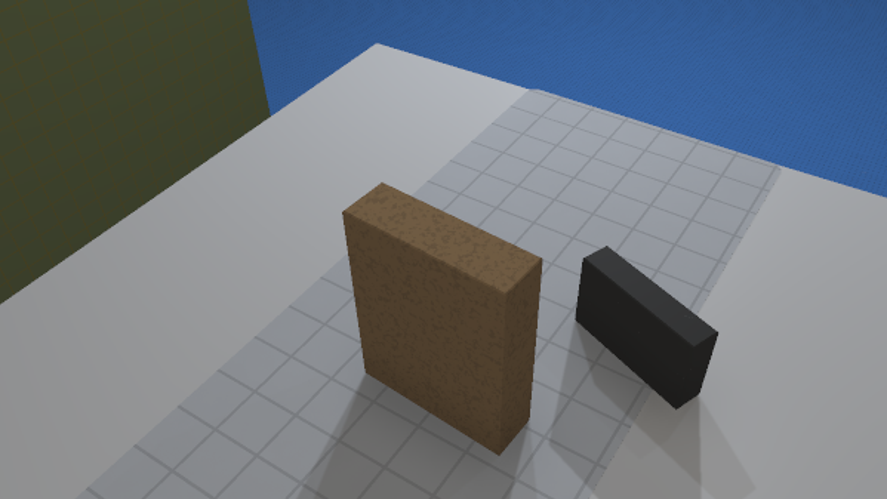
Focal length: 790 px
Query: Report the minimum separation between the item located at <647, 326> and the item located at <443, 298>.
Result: 8 centimeters
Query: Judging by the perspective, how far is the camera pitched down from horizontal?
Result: 42°
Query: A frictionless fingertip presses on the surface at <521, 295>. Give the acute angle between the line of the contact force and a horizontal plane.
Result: 0°
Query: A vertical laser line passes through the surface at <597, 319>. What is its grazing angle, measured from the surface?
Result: 0°
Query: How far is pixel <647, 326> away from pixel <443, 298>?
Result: 14 centimeters
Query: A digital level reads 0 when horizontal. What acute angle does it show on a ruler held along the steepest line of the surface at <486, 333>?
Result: 90°
